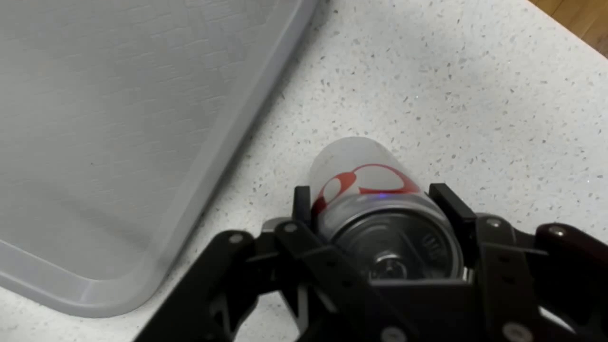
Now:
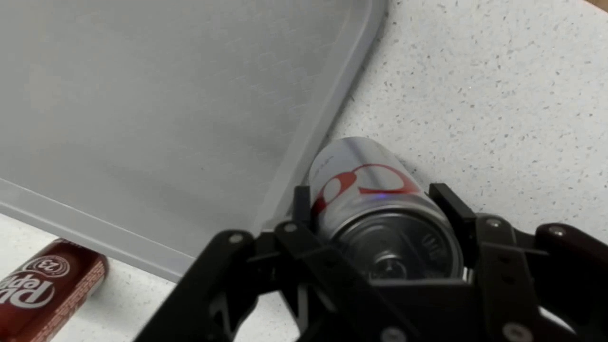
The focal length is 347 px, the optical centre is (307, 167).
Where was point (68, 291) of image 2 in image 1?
out of view
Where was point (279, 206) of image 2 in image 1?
[185, 215]
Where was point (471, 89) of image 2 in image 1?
[418, 99]
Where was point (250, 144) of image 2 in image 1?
[155, 138]
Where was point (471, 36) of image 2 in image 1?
[421, 37]
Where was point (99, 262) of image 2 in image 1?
out of view
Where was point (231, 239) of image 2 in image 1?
on the gripper
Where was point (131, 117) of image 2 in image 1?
[1, 89]
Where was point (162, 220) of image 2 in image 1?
[37, 225]
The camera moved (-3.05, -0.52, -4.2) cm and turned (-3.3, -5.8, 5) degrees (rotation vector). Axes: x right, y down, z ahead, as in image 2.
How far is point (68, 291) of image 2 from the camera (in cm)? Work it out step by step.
In image 1: out of view, so can't triangulate
Estimated depth ~ 27.4 cm
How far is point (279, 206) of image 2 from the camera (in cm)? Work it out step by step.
In image 1: (185, 215)
Lens distortion: small
Without the rotation = (185, 215) rotated by (3.3, 5.8, -5) degrees = (227, 202)
Shift in x = 227 - 279 = -52 px
Pixels from centre = 227 - 307 = -80 px
Depth = (focal length * move right - pixels from centre * move ahead) / shift = (347 * (-3.05) - (-80) * (-4.2)) / (-52) = (-1058.35 - 336) / (-52) = -1394.35 / (-52) = 26.8 cm
